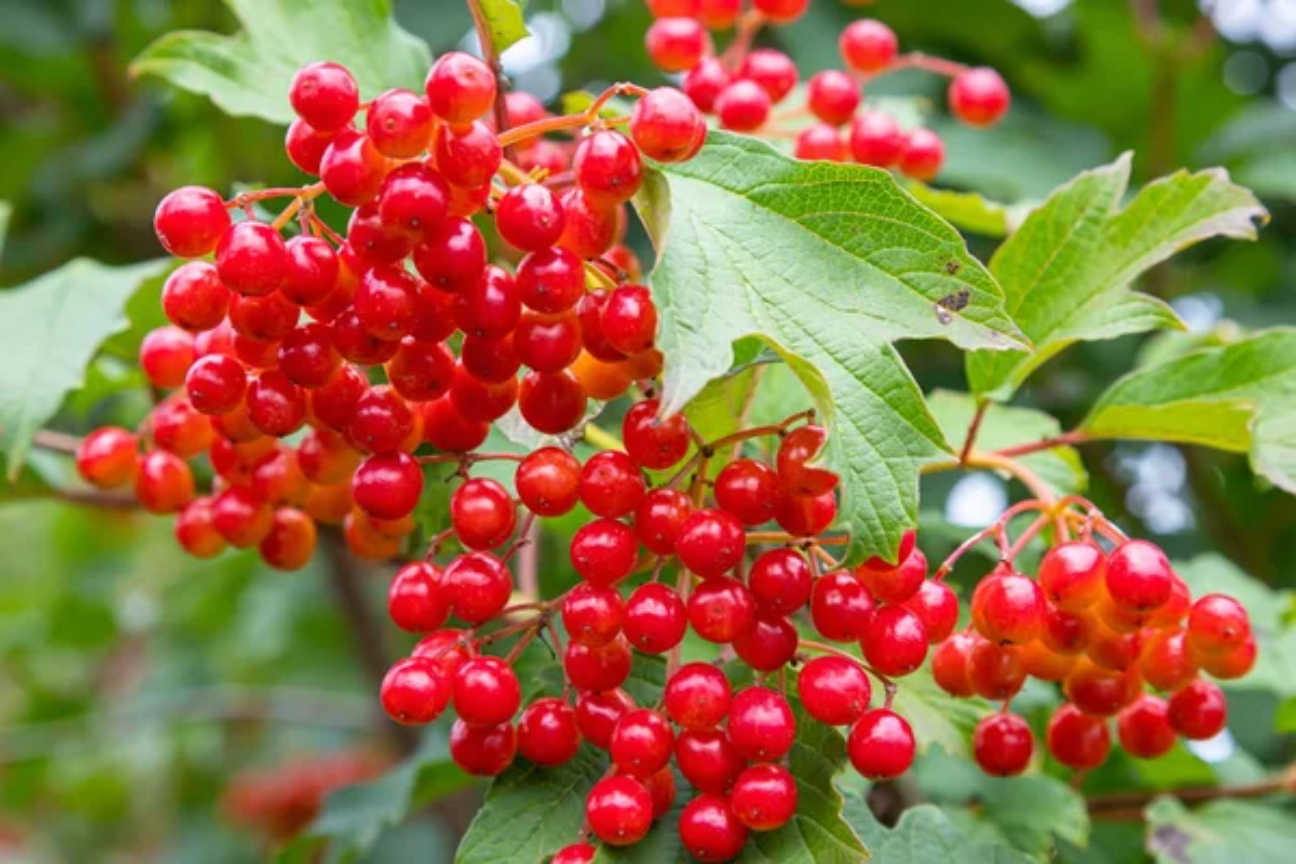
Input: Estimate the distance from the camera to the green leaf seen at (817, 305). [cm]
Output: Maybe 28.1cm.
Input: What's the depth to the red berry bunch on stem seen at (389, 309), in cm?
Output: I'd estimate 27.1cm.
Input: How far is it from the green leaf seen at (817, 305) over to the red berry bunch on stem seen at (389, 309), in cm?
Output: Around 5.7cm, point to point.
Input: Depth to point (484, 305), please. [cm]
Output: Somewhere near 27.4cm.
